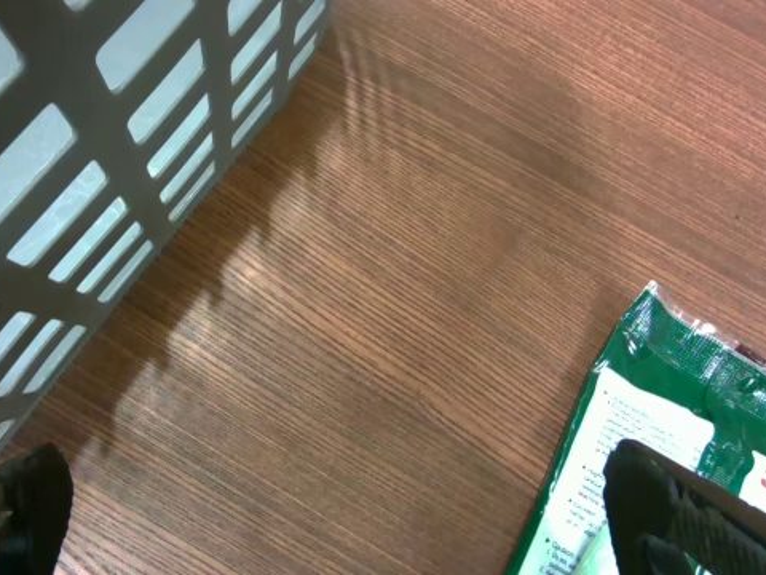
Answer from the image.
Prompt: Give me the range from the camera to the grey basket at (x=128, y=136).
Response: approximately 120 mm

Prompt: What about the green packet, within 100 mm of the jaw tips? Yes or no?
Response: no

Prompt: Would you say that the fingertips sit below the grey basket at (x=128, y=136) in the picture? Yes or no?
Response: yes

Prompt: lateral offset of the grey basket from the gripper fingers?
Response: left 49 mm

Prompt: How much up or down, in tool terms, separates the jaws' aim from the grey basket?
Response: up 51 mm

